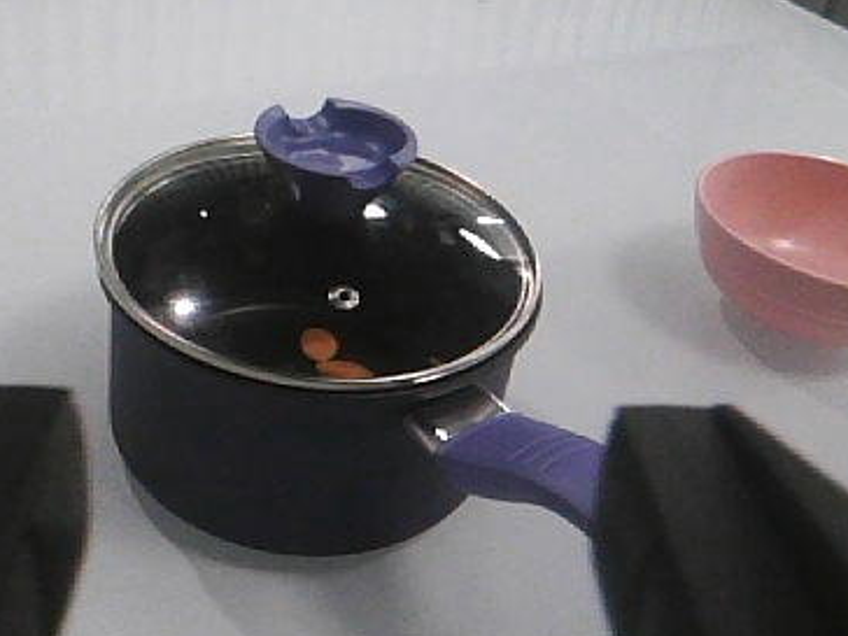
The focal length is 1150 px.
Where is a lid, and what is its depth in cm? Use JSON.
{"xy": [304, 255], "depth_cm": 53.7}
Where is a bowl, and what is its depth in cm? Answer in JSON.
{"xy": [821, 245], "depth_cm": 63.9}
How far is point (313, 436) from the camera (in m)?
0.39
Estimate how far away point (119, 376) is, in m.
0.43
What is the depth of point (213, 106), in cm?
74.6
